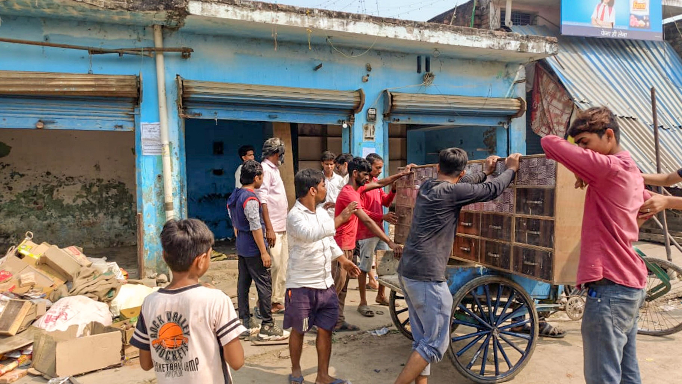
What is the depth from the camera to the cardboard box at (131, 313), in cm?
486.7
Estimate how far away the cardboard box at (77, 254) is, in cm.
611.3
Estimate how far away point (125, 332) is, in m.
4.410
